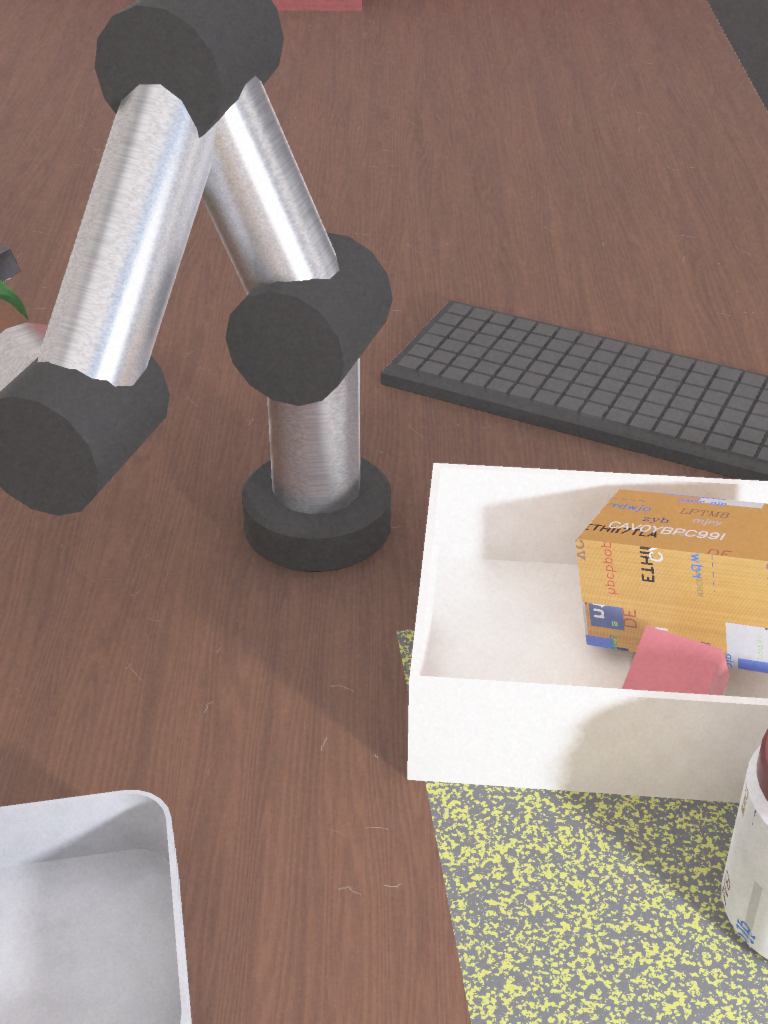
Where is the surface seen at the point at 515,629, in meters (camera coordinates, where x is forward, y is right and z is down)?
(0.885, 0.082, 0.073)

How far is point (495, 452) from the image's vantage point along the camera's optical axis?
104.5cm

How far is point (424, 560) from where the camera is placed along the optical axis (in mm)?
825

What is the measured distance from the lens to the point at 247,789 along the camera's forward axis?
78.4 cm

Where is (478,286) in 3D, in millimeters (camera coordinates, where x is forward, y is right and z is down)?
(1249, 83, -198)

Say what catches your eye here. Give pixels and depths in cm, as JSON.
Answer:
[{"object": "keyboard", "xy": [591, 388], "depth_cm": 108.3}]

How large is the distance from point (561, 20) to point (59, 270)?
2.819 feet

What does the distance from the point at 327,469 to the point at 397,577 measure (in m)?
0.086

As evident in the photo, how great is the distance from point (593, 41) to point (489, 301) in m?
0.684

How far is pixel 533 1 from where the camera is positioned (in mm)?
1880

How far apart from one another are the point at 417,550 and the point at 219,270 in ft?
1.426

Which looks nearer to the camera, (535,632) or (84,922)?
(84,922)

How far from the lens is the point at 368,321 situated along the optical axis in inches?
33.85

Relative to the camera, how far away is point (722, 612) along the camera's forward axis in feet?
2.640

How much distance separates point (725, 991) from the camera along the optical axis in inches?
26.87

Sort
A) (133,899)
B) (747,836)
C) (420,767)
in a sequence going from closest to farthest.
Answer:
(747,836) < (133,899) < (420,767)

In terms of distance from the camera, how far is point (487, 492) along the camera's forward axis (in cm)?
90.7

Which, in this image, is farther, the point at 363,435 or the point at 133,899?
the point at 363,435
